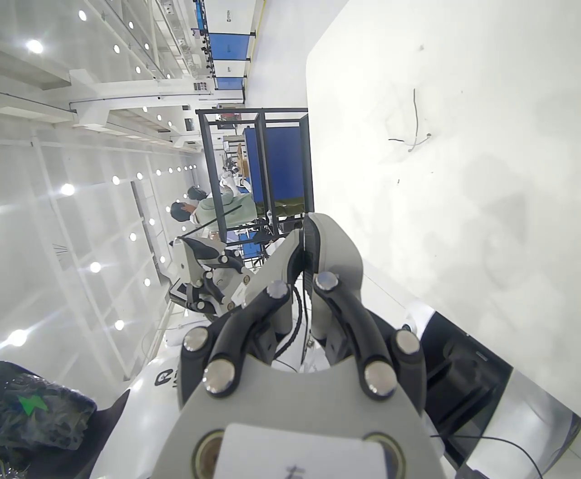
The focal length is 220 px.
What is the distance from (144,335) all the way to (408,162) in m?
6.208

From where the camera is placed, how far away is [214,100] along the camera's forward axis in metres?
4.761

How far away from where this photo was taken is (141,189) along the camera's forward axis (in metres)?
5.387

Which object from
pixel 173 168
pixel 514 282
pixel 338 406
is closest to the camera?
pixel 338 406

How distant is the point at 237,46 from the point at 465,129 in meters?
5.185

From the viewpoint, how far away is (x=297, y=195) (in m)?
2.012

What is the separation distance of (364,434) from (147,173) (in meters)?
7.153

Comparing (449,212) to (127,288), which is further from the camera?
(127,288)

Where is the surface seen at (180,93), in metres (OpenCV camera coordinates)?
(-2.386, -2.825, 4.336)

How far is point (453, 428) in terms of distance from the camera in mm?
671

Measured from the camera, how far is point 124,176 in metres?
4.967

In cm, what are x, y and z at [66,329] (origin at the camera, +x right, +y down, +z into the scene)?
(-358.2, 154.7, 307.4)

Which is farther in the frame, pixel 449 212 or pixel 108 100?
pixel 108 100

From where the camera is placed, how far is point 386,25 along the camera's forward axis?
0.365 meters

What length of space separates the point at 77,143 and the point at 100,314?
127.48 inches

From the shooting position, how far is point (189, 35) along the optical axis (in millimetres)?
4332

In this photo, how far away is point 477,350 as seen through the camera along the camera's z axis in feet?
2.427
